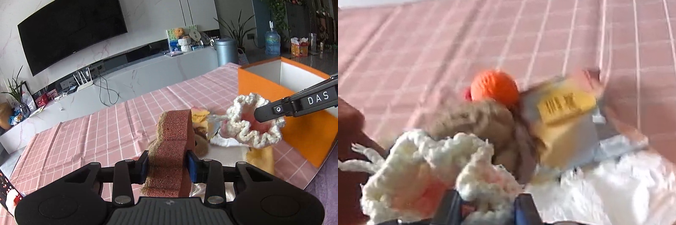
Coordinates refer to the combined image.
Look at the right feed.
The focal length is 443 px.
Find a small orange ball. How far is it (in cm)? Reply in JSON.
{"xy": [493, 86], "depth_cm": 39.0}
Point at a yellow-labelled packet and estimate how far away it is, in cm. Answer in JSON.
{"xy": [567, 108], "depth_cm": 36.0}
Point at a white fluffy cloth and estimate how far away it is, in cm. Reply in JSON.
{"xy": [411, 175], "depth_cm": 15.0}
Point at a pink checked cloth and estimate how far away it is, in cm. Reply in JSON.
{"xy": [437, 32], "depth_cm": 61.1}
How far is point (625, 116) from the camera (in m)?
0.37
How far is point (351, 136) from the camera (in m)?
0.22
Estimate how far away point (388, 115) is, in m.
0.48
